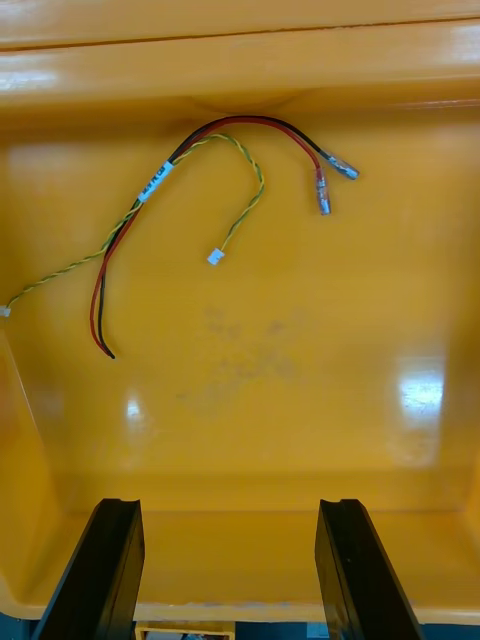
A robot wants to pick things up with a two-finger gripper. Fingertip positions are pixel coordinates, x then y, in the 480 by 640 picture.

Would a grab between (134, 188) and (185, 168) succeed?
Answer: No

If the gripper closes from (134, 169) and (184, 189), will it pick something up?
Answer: Yes

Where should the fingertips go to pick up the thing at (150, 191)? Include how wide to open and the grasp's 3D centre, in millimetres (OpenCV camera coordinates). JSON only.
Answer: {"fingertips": [[138, 157], [179, 198]], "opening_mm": 27, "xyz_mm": [-35, -69, 193]}

